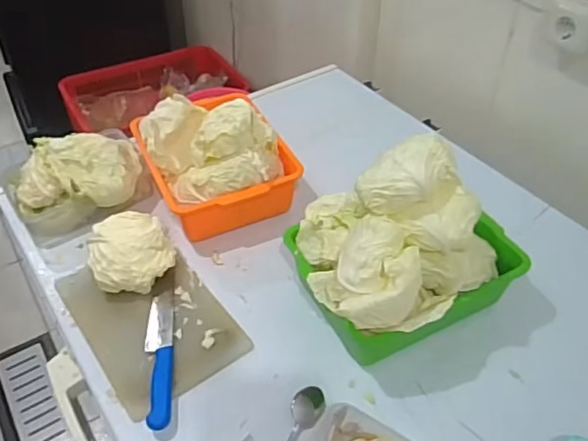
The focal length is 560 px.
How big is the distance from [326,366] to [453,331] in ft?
0.65

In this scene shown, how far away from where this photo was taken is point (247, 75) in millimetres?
2117

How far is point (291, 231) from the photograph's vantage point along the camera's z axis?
0.86 meters

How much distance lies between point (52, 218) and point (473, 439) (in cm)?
76.5

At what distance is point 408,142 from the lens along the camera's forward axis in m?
0.73

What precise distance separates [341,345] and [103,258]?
38.3 centimetres

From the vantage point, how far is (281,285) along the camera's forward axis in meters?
0.91

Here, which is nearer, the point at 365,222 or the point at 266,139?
the point at 365,222

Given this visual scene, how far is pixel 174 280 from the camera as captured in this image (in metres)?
0.91

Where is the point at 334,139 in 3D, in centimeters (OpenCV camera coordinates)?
(9.0, -17.8, 124.3)

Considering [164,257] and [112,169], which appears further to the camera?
[112,169]

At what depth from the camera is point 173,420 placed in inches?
29.52

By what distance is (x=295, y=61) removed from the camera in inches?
72.15

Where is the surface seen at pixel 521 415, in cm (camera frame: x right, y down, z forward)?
(30.7, 26.2, 75.8)

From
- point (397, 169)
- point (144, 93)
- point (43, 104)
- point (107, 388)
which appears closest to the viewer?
point (397, 169)

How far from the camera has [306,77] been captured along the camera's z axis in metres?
1.46

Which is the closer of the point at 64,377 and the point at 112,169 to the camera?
the point at 64,377

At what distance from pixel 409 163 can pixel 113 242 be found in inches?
18.31

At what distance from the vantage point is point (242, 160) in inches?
36.21

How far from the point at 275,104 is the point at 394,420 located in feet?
2.85

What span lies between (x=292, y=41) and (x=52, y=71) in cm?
121.6

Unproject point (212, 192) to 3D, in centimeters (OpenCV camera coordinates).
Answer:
(-13.3, -4.6, 92.1)

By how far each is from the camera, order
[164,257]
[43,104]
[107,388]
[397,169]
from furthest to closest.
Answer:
[43,104], [164,257], [107,388], [397,169]
